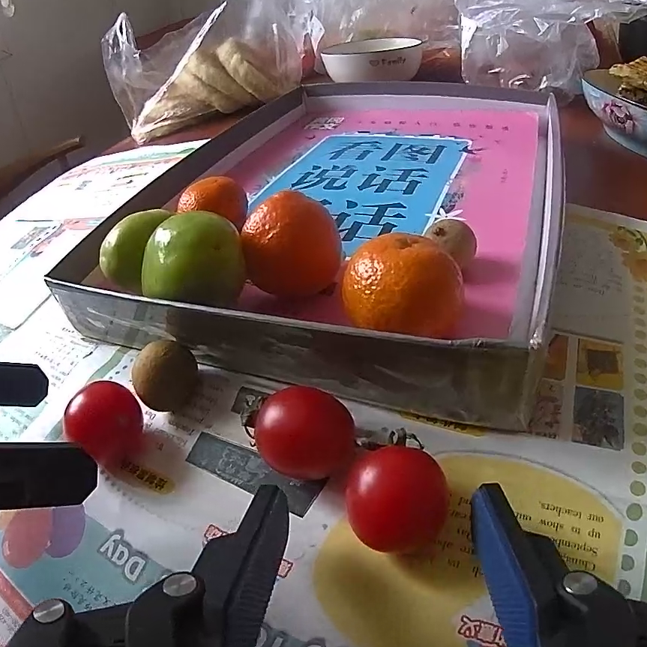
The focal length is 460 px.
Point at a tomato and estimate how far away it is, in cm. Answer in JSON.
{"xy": [396, 492], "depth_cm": 11.5}
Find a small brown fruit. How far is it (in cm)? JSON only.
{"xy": [163, 374], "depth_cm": 15.7}
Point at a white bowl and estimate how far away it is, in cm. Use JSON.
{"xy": [376, 59], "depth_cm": 38.9}
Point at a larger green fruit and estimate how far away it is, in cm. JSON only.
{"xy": [193, 262], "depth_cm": 14.9}
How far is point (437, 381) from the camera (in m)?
0.14
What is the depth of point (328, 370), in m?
0.15
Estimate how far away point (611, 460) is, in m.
0.14
